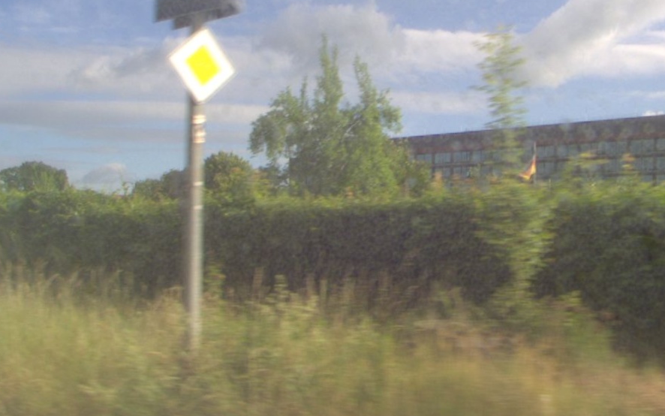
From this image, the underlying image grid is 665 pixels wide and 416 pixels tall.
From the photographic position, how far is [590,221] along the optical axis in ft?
30.4

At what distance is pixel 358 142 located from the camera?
1874cm

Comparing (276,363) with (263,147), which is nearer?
(276,363)

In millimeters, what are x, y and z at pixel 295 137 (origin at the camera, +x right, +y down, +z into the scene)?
(-965, -1762, 19217)

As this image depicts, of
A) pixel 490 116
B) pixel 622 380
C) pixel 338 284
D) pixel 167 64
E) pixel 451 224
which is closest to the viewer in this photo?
pixel 167 64

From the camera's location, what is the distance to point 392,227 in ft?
34.8

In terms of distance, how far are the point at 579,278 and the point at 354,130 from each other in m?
10.2

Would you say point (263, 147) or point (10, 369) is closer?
point (10, 369)

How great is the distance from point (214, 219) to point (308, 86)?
6.27 meters

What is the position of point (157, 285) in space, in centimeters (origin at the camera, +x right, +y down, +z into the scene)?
(-310, 132, 1307)

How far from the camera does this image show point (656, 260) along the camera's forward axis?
865 cm

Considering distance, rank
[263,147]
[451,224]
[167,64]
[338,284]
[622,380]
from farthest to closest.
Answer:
[263,147] → [338,284] → [451,224] → [622,380] → [167,64]

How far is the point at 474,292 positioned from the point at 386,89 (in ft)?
29.3

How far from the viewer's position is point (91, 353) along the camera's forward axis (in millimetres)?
6749

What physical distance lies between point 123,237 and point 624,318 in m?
9.24

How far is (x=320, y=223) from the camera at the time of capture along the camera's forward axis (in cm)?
1142

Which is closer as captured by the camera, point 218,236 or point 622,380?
point 622,380

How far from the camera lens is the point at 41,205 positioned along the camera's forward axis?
625 inches

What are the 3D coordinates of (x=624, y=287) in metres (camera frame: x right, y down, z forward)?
(3.52, 0.92, 8.75)

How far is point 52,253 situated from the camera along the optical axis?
49.0ft

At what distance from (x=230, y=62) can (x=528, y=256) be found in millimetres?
3222

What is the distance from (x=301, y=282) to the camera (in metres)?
11.6

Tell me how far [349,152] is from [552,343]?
11212mm
